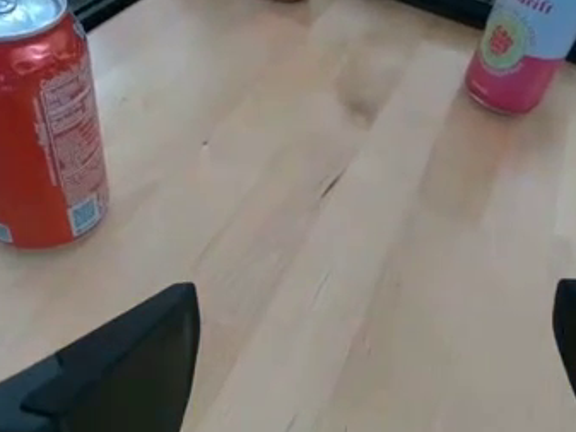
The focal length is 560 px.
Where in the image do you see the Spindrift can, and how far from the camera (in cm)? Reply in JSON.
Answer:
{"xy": [535, 23], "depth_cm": 37.9}

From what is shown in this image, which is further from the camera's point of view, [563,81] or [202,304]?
[563,81]

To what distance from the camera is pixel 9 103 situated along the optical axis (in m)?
0.22

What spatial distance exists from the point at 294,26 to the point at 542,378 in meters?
0.35

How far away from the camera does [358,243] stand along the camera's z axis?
1.059 ft

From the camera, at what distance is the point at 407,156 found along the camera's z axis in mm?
383

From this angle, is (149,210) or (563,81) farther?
(563,81)

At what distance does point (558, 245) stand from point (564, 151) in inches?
4.19

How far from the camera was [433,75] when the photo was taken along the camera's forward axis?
1.511 ft

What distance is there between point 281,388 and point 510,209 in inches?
7.98

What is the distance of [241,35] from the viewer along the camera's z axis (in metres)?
0.46

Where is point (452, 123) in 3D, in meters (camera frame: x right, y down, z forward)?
(0.126, -0.071, 0.418)

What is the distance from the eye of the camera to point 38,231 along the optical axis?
272 mm

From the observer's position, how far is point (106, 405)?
0.238 ft

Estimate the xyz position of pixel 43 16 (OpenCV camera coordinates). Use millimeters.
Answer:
(-94, -77, 218)

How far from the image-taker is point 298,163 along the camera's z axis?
0.36m

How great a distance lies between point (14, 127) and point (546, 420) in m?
0.28

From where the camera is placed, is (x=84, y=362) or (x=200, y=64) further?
(x=200, y=64)
